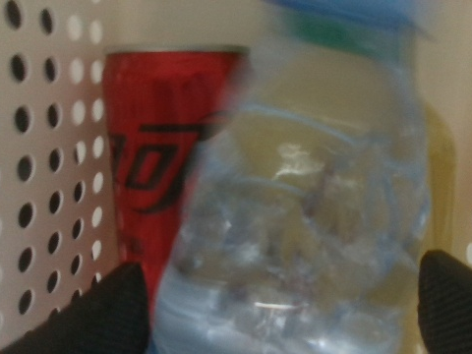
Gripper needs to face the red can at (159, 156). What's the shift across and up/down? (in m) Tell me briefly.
Approximately 0.044 m left and 0.022 m up.
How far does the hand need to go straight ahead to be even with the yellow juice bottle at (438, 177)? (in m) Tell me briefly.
Around 0.085 m forward.
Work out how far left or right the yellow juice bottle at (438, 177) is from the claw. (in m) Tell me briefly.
Should be 0.070 m right.
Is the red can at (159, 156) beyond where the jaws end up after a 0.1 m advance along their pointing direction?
no
